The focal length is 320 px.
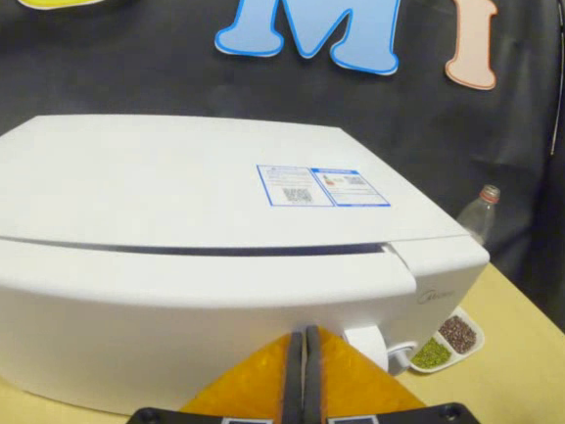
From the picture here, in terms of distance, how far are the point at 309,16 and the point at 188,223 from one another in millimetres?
501

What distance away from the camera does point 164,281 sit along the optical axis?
0.411 feet

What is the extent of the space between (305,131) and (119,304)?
0.292 m

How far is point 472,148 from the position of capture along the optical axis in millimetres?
640

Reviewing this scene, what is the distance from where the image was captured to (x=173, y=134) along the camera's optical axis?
27.7cm

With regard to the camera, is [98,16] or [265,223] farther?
[98,16]

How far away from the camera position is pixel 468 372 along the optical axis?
1.121ft

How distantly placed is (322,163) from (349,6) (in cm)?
43.0

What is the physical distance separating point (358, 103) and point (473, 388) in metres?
0.596

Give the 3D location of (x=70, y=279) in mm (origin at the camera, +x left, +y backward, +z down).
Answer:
(94, -113, 35)

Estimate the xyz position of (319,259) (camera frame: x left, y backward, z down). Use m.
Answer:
(-0.018, -0.154, 0.027)

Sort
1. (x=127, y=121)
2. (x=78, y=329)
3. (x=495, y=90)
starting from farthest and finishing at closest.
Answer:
(x=495, y=90) > (x=127, y=121) > (x=78, y=329)

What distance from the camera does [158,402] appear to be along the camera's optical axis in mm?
178

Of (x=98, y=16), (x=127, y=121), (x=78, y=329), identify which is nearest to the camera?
(x=78, y=329)

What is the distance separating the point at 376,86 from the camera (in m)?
0.548

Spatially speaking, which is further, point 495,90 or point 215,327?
point 495,90

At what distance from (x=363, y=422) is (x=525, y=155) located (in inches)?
35.41

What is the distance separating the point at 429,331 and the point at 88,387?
26.2 cm

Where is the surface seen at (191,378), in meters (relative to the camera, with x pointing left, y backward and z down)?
(0.056, -0.160, 0.115)

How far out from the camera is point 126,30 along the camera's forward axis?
1.248ft

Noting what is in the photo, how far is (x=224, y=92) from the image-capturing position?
1.627 feet

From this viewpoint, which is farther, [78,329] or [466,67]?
[466,67]

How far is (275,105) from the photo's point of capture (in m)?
0.530
